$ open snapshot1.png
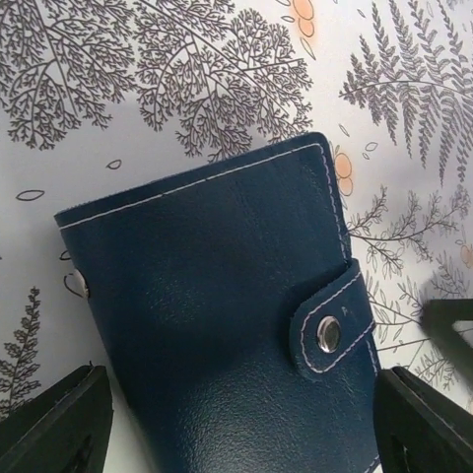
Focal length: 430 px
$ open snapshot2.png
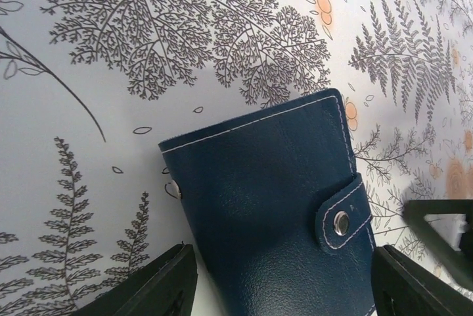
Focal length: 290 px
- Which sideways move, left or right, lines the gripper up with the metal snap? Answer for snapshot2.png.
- right
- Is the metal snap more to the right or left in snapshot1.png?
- right
